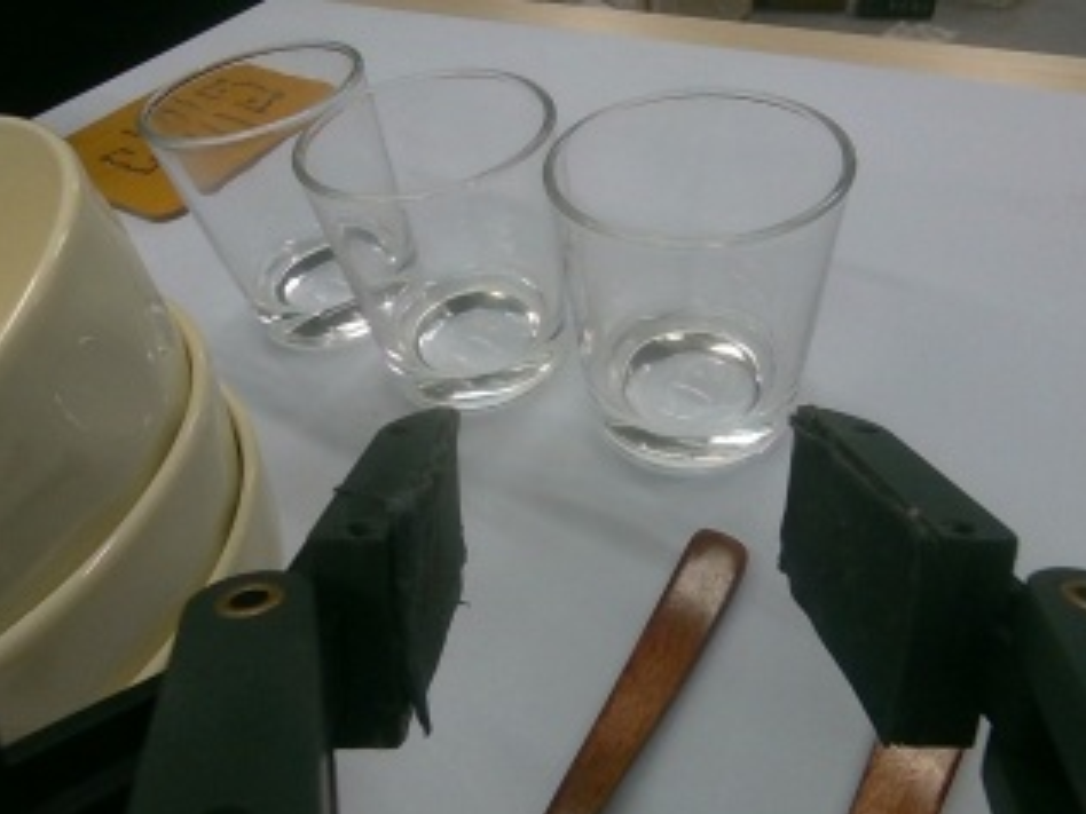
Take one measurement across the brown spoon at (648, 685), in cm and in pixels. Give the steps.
True size ≈ 1.2 cm
Endpoints: (622, 672), (671, 698)
Size in the image = √((671 − 622)² + (698 − 672)²) = 55 px
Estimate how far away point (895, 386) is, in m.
0.235
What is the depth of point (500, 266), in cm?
20.8
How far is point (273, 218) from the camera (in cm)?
23.7
